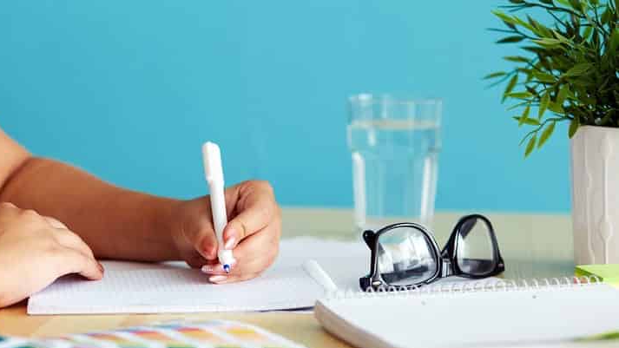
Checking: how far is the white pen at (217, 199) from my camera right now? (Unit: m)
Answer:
1.470 m.
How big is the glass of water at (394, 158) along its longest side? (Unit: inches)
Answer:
5.8 in.
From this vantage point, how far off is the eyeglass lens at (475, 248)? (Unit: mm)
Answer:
1502 mm.
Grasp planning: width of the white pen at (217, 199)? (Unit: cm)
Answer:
1.3 cm.
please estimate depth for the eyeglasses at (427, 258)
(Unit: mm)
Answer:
1462 mm.
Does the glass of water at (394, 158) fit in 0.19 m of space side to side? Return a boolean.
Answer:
True
